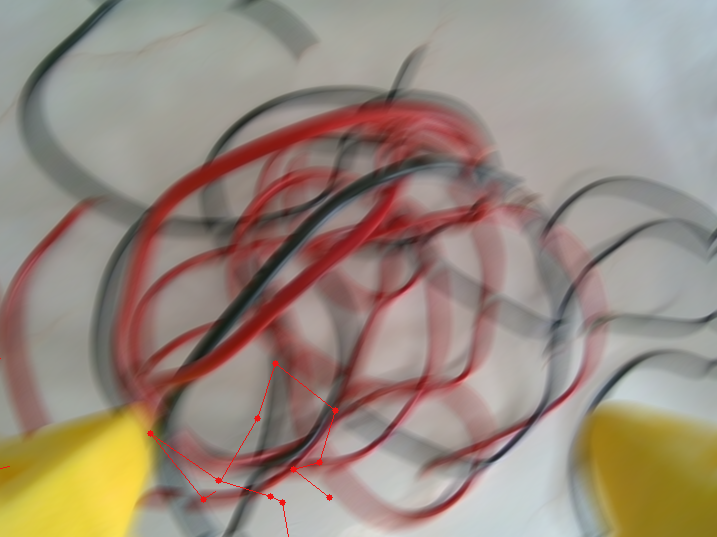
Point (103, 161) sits 185mm from the camera.
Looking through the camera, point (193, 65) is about 203mm away.
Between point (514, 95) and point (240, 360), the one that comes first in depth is point (240, 360).
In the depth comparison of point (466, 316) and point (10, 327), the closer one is point (10, 327).
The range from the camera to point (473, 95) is 253mm.
